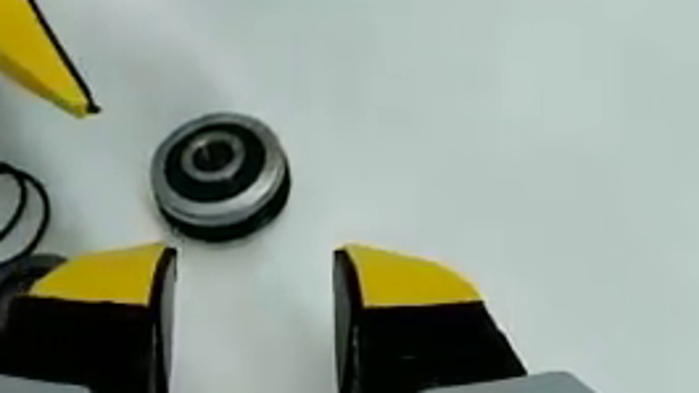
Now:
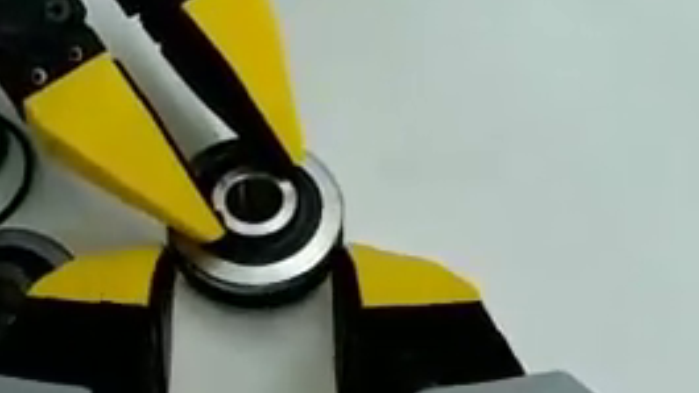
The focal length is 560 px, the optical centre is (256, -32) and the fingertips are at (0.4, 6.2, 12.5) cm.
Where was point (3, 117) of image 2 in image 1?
[22, 172]
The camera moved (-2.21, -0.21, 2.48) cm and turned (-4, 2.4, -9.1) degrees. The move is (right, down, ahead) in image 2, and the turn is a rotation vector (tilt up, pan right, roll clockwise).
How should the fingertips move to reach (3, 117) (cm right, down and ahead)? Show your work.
Match in image 1: (22, 172)
Lens distortion: too large to triangulate
Depth by eye ≈ 16.2 cm
Right of the camera ≈ -8.1 cm
Down from the camera ≈ 4.8 cm
Offset = (right, down, depth) − fingertips = (-8.1, 4.8, 16.2) − (0.4, 6.2, 12.5) = (-8.5, -1.4, 3.7) cm
Would closing now pinch that exact spot? no
